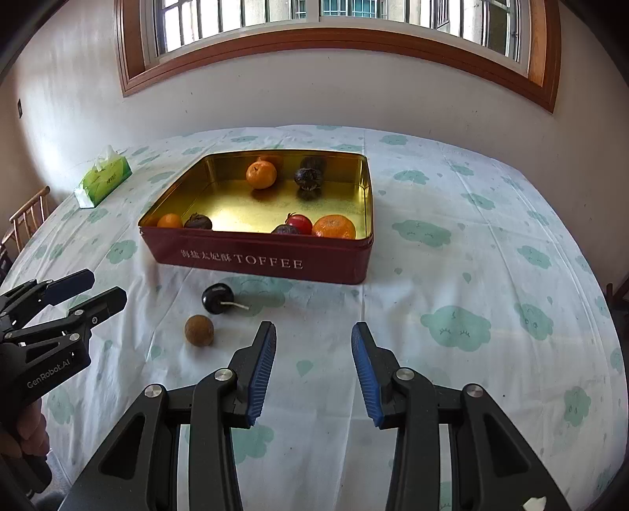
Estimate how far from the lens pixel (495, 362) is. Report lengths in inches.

5.9 inches

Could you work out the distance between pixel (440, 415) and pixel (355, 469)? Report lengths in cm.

9.5 centimeters

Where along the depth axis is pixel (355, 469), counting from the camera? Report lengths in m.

0.111 meters

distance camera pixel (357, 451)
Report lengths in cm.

12.0 centimeters

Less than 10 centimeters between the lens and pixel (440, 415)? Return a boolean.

true

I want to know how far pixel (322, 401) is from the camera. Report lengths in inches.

5.7 inches

